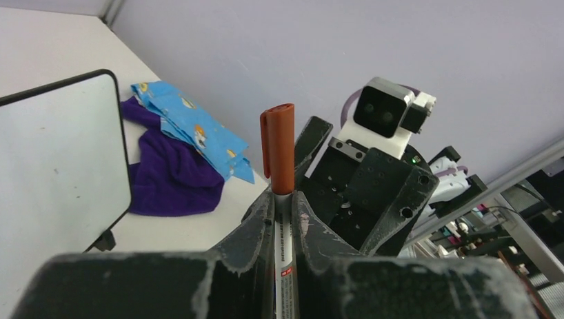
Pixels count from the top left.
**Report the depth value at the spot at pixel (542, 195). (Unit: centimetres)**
About 80.2cm

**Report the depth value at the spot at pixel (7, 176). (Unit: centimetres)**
About 25.5cm

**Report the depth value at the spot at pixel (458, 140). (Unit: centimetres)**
About 71.2cm

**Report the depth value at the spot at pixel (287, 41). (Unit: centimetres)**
About 72.9cm

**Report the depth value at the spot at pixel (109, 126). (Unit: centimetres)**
About 36.4cm

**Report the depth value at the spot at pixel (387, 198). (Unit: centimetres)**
About 24.0cm

